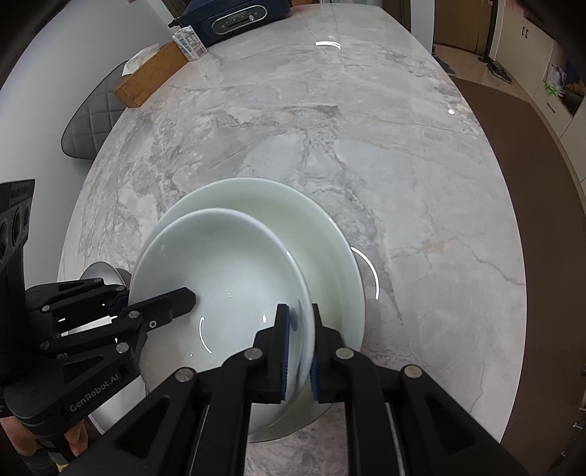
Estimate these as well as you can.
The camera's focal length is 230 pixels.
I'm trying to tell which is farther from the camera, pixel column 424, row 276 or the plate at column 311, row 227. Answer in a sentence. Answer: Of pixel column 424, row 276 and the plate at column 311, row 227, the one with the larger depth is pixel column 424, row 276.
Can you tell how far the bowl at column 219, row 275 is from the camera in cm? Answer in a sentence. Answer: The picture puts the bowl at column 219, row 275 at a depth of 13.3cm.
Compare the depth of pixel column 255, row 399 and the marble table at column 366, row 146; which is closer to the camera? Answer in a sentence. Answer: For pixel column 255, row 399 versus the marble table at column 366, row 146, closer to the camera is pixel column 255, row 399.
what is the distance from camera to pixel column 330, row 101 minus the distance to pixel column 148, row 276
(in cm) Answer in a sentence. Answer: The offset in depth of pixel column 330, row 101 relative to pixel column 148, row 276 is 8.2cm.
How far do you reckon the plate at column 311, row 227 is from the bowl at column 219, row 275 in cm? Answer in a sentence. Answer: Going straight from the plate at column 311, row 227 to the bowl at column 219, row 275 covers 6.6cm.
